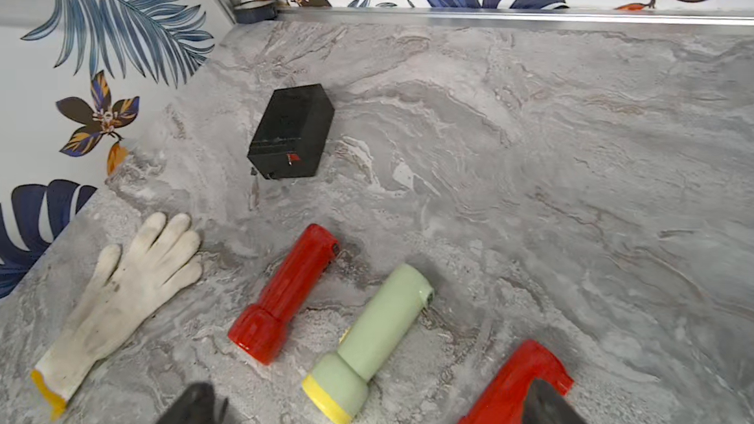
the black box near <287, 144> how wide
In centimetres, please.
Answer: Approximately 8.1 centimetres.
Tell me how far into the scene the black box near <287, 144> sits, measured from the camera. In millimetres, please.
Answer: Approximately 482 millimetres.
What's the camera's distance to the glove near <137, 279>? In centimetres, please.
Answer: Approximately 50.6 centimetres.
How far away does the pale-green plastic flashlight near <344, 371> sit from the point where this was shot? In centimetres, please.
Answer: Approximately 32.2 centimetres.
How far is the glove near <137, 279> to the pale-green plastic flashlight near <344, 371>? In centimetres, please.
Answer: Approximately 31.2 centimetres.
